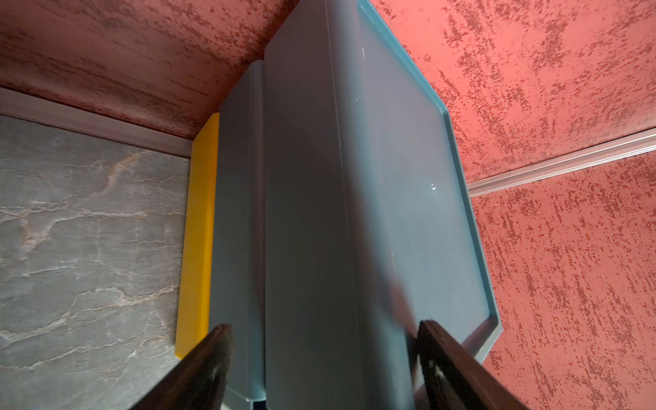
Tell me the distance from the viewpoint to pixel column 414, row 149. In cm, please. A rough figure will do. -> Pixel column 414, row 149 sits about 15 cm away.
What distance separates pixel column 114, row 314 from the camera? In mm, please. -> 191 mm from the camera.
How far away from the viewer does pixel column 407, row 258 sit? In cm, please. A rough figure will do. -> Around 10 cm.
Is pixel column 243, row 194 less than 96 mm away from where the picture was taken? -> no
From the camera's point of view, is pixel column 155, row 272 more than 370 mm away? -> no
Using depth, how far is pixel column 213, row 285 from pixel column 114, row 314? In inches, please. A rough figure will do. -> I get 4 in.
